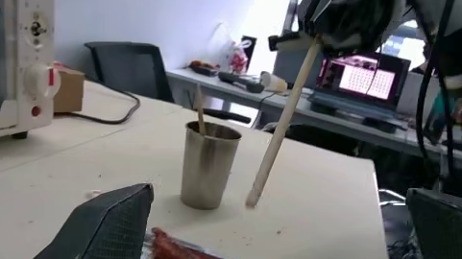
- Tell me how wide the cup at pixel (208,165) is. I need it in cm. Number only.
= 5.2
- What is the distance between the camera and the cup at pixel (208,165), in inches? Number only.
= 16.1
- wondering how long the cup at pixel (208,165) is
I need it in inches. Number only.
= 3.9
